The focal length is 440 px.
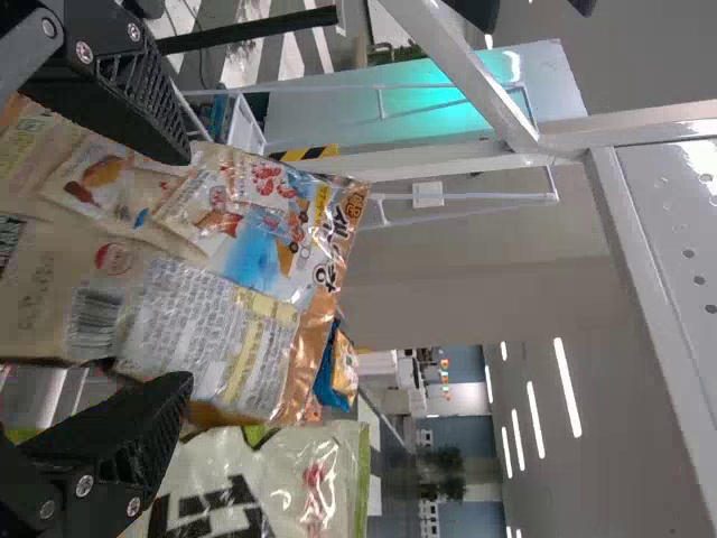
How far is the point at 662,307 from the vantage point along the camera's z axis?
22.4cm

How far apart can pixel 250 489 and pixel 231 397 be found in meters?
0.04

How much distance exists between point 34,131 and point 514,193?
1529 mm

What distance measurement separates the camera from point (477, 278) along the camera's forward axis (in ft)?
5.23

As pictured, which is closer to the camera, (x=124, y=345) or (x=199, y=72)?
(x=124, y=345)

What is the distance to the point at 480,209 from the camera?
5.108 ft

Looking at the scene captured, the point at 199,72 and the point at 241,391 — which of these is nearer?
the point at 241,391

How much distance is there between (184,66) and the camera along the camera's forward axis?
2285 mm

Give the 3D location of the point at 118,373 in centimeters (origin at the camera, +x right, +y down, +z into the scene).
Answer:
(-11.1, 4.9, 19.9)

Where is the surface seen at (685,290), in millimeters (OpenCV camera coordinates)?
(166, 13, 226)

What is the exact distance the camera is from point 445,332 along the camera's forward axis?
6.672 feet

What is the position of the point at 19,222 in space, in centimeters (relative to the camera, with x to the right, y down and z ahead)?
(-14.9, -1.9, 19.0)

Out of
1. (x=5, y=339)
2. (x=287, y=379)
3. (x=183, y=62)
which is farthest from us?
(x=183, y=62)

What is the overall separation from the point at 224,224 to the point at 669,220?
242 mm

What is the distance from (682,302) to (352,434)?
0.596 feet

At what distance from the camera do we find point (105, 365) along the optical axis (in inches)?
7.80

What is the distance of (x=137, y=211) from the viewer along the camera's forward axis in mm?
203

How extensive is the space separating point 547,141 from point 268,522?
266 millimetres

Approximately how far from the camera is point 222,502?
0.609 feet

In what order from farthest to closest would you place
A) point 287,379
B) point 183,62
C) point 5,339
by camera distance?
point 183,62 → point 287,379 → point 5,339

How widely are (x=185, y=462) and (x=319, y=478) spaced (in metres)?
0.06

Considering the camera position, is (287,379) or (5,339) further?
(287,379)

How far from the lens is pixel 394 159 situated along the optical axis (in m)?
0.30
